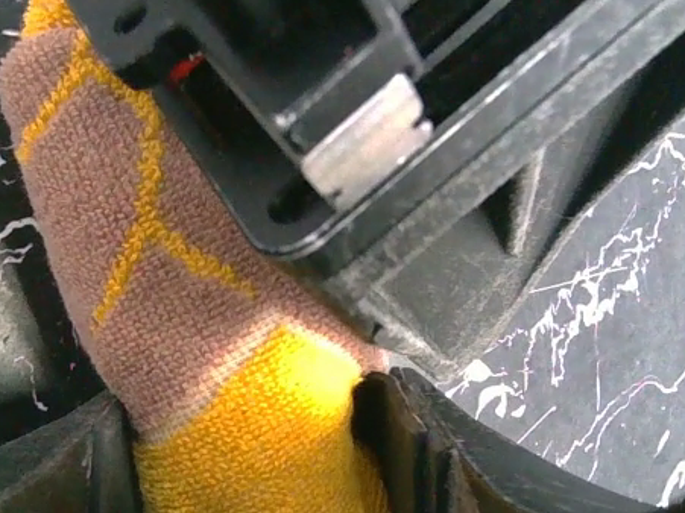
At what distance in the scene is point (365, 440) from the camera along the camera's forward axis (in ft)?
0.423

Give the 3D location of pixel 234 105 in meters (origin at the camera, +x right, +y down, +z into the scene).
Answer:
(-0.010, -0.014, 0.060)

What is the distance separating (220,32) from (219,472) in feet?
0.271

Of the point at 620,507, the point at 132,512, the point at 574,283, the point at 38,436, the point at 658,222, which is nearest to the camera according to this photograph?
the point at 620,507

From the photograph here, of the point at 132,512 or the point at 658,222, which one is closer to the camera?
the point at 132,512

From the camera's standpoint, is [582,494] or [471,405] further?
[471,405]

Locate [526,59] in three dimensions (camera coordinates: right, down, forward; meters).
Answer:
(0.014, -0.015, 0.052)

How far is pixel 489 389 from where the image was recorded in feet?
0.686

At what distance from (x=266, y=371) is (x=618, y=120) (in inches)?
2.51

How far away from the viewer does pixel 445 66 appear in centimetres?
5.4

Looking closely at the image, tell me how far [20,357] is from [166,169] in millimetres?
64

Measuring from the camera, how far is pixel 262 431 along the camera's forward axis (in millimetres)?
108

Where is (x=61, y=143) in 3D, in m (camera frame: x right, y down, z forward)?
(-0.043, -0.017, 0.099)

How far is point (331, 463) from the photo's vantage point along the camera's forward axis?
4.52 inches

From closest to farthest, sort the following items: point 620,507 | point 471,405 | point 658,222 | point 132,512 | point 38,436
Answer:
point 620,507
point 38,436
point 132,512
point 471,405
point 658,222

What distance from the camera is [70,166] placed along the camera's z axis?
0.326 ft

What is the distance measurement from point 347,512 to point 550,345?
0.130 meters

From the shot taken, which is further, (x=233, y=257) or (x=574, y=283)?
(x=574, y=283)

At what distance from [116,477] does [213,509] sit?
0.018 meters

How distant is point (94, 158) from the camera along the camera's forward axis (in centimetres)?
9.9

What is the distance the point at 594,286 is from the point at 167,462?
176 millimetres

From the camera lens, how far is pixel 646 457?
0.841ft

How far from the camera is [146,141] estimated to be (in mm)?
98
